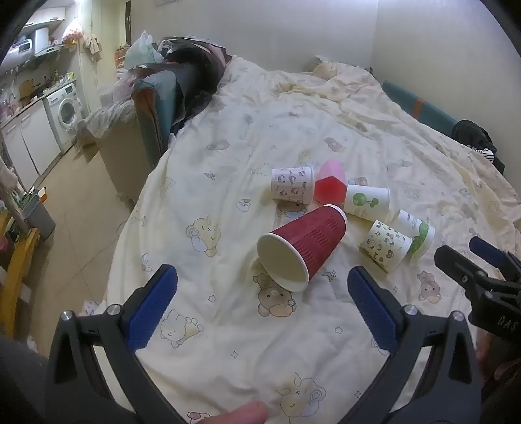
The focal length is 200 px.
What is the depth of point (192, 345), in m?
0.179
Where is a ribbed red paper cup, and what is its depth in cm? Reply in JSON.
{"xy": [305, 247], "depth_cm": 22.3}
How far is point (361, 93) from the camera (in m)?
0.981
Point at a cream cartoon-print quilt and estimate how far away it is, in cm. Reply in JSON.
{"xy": [228, 163], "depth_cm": 40.3}
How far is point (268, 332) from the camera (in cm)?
20.5
